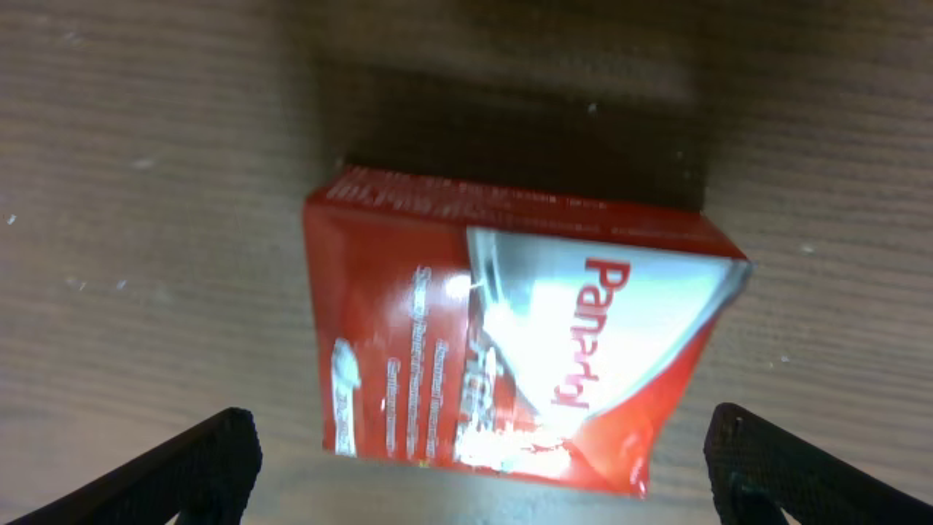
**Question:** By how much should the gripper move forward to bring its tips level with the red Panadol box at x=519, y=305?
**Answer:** 8mm.

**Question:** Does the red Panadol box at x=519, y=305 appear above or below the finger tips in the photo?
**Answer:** Above.

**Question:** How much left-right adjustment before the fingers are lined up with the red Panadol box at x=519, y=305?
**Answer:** 11mm to the right.

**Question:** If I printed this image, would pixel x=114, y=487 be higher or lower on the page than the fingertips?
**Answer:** Lower.

